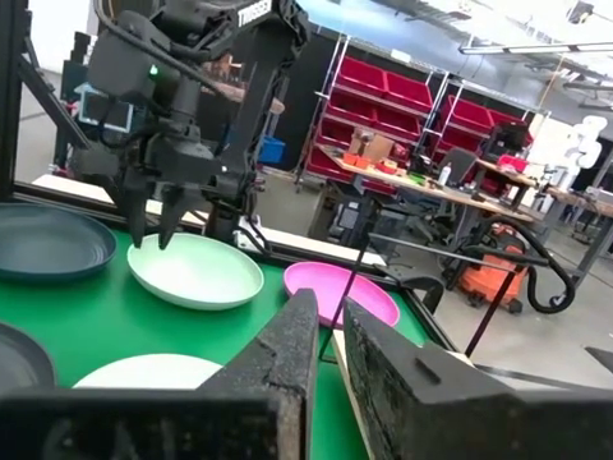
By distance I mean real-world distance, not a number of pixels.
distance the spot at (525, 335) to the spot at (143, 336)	309 cm.
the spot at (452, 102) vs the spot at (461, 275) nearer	The spot at (461, 275).
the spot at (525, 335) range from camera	295 cm.
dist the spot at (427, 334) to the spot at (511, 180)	351 cm.
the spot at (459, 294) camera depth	329 cm.
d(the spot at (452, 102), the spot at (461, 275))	221 cm.
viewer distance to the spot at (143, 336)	45 cm.
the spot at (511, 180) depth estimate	374 cm.
